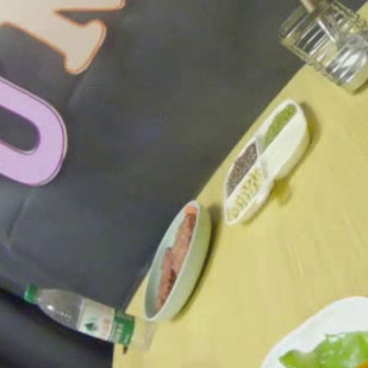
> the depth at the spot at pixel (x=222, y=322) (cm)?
The depth is 38.6 centimeters.
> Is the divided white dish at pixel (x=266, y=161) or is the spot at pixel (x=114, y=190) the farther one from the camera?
Probably the spot at pixel (x=114, y=190).
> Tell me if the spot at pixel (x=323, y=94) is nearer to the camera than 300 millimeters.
No.
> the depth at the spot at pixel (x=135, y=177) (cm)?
Roughly 90.7 centimeters.
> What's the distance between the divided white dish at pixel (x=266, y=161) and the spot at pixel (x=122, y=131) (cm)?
Just about 47.9 centimeters.
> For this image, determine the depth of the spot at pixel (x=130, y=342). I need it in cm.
About 61.0 centimeters.
